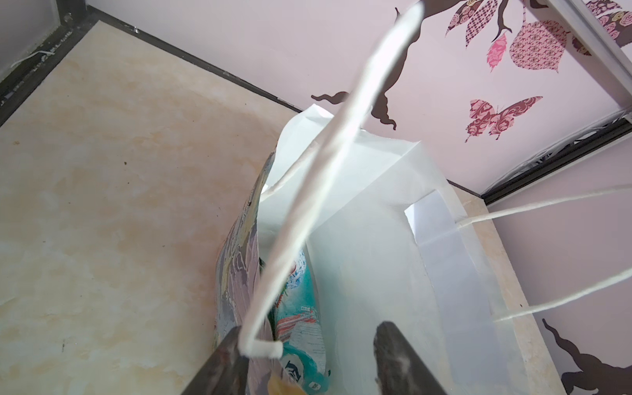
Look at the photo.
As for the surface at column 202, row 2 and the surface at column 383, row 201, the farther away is the surface at column 202, row 2.
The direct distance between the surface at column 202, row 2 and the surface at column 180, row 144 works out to 0.258m.
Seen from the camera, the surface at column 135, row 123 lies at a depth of 0.385m.
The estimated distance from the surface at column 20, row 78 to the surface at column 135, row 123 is 0.172m.
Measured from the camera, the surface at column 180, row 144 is 0.409m away.
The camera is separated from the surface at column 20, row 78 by 0.369m.
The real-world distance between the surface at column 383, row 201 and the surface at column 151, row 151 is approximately 0.339m.
